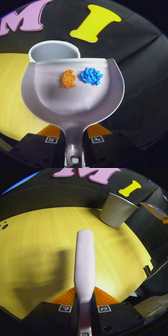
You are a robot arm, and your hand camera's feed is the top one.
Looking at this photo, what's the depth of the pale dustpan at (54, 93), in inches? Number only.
6.6

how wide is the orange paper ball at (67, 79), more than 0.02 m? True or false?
True.

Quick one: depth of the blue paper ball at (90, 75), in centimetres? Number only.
16.4

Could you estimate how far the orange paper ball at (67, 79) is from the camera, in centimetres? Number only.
16.4

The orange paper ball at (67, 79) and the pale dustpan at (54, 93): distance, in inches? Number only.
1.9

